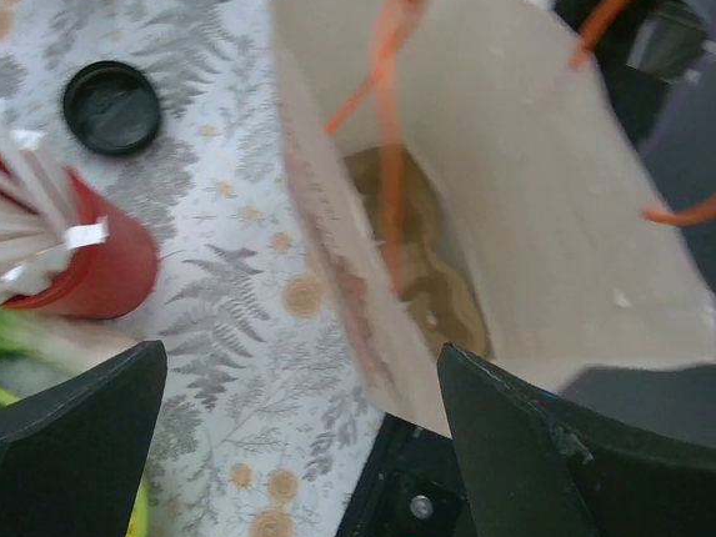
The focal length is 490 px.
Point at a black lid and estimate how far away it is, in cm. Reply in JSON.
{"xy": [111, 106], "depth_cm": 47.2}
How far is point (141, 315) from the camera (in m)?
0.47
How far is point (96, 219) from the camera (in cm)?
33.7
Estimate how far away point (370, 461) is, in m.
0.45
